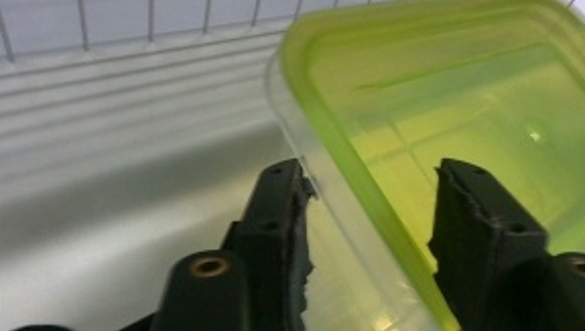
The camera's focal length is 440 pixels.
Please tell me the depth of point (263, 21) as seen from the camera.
about 8.9in

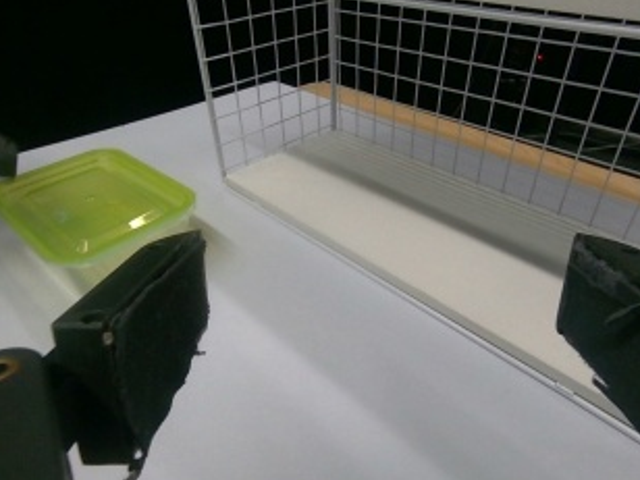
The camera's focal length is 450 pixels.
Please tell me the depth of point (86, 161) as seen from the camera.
about 16.6in

